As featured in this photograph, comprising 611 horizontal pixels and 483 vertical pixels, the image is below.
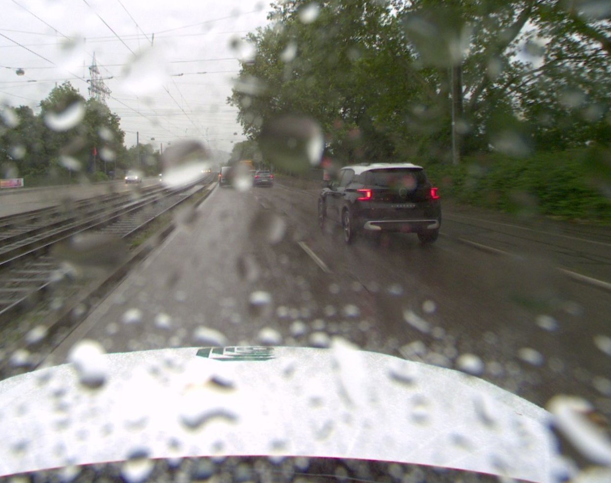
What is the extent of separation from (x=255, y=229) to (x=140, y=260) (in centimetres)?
443

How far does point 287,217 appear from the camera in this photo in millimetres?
14814

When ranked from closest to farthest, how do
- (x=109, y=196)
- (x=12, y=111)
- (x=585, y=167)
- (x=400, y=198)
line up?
(x=400, y=198)
(x=585, y=167)
(x=109, y=196)
(x=12, y=111)

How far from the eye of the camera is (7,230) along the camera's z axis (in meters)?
13.7

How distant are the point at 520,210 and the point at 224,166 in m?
27.6

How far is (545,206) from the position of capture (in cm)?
1398

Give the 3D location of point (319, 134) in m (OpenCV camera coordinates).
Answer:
(1.33, -13.01, 58.69)

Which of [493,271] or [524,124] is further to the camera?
[524,124]

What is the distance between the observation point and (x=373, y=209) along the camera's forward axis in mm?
8892

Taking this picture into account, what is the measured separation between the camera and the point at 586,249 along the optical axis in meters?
8.69

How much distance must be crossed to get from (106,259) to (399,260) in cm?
530

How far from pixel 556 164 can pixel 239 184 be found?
27.8m

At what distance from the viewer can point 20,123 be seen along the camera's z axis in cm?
5589

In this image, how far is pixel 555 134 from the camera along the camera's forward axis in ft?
57.3

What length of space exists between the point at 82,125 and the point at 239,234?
63475 mm

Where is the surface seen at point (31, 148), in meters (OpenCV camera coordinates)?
(-37.47, -12.21, 58.94)

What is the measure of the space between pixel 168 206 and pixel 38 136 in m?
47.8

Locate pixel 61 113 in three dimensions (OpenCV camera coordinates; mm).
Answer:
(-34000, -17189, 59922)

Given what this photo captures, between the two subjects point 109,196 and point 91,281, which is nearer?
point 91,281

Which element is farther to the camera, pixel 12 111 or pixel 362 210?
pixel 12 111

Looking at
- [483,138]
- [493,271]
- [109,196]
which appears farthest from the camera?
[109,196]

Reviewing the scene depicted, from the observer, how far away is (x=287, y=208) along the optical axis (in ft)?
59.8

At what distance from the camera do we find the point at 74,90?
66.6 metres
